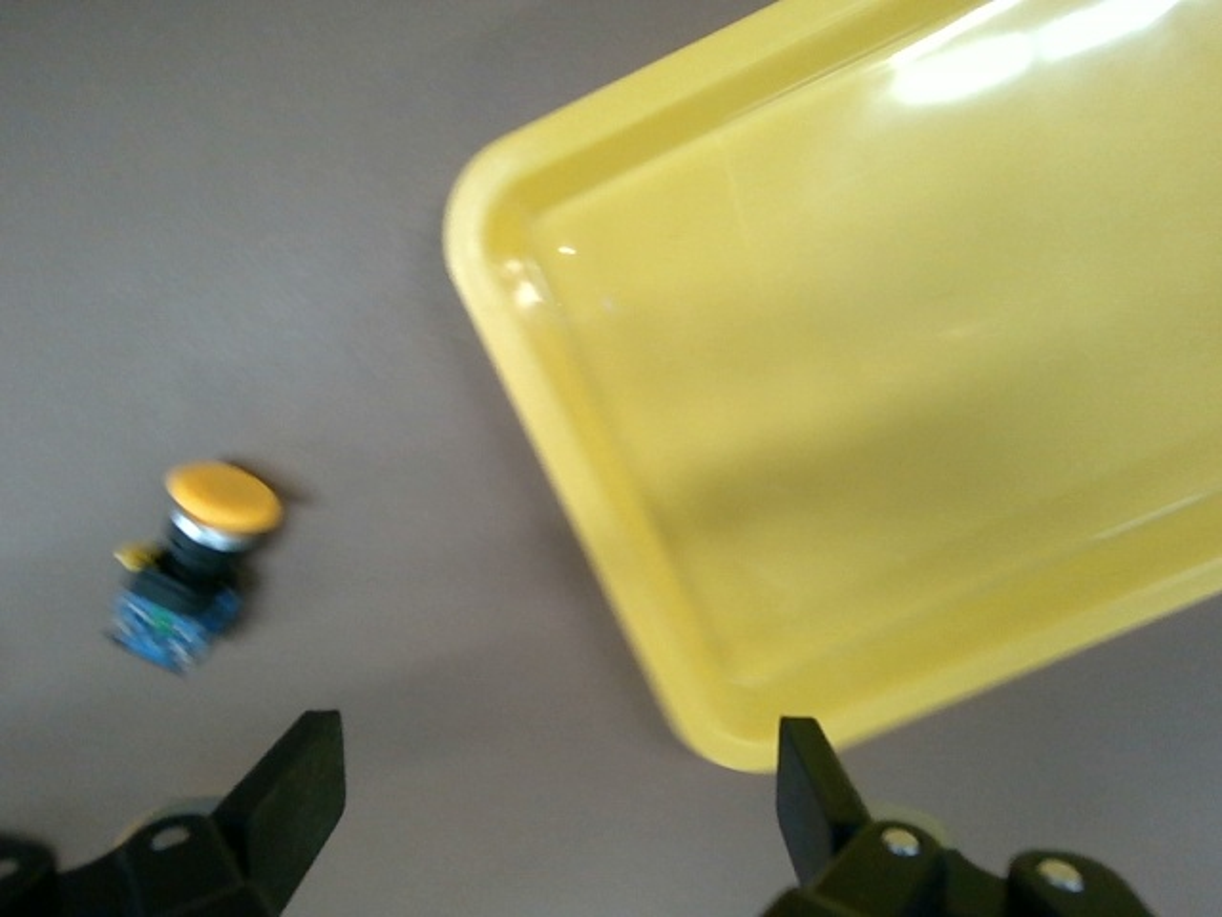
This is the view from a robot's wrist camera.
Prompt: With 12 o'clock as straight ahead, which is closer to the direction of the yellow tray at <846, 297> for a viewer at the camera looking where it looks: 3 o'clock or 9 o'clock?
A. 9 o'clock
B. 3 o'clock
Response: B. 3 o'clock

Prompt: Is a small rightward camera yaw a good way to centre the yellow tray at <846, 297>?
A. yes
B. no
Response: A. yes

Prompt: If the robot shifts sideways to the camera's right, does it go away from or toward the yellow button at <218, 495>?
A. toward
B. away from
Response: B. away from

